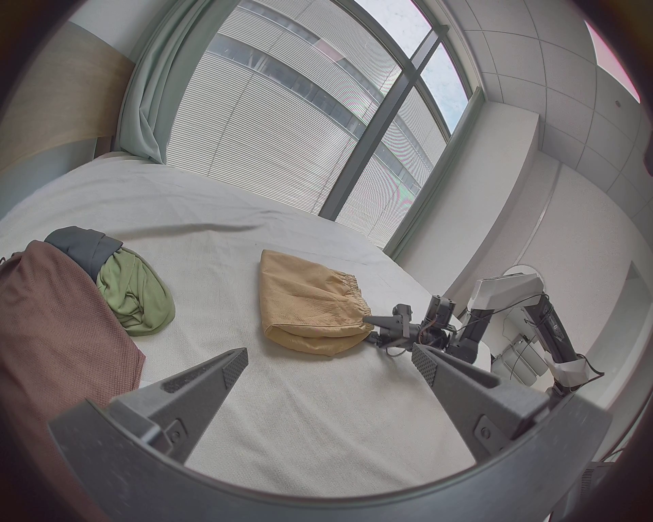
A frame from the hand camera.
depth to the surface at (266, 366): 0.222m.
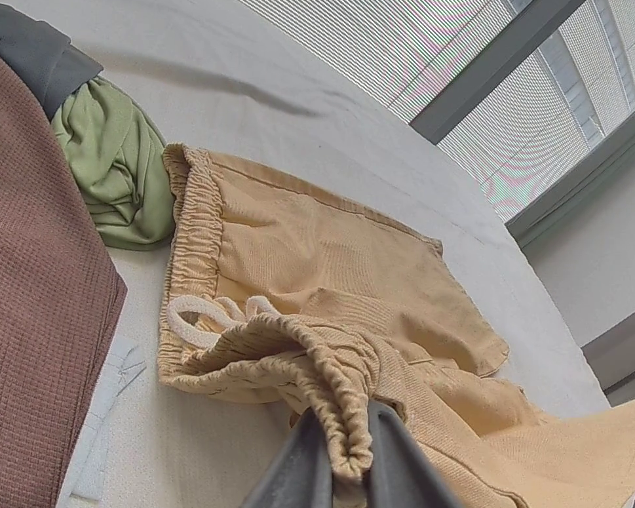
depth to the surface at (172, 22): 0.444m.
